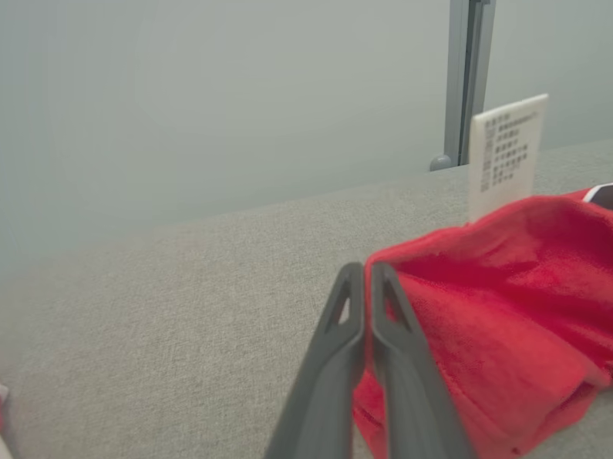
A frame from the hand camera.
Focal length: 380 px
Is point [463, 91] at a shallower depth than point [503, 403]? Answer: no
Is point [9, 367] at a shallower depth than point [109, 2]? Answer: yes
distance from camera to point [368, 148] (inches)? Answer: 24.4
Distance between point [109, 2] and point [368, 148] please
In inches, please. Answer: 15.3
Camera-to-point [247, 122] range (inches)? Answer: 23.1
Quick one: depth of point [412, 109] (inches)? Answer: 23.1
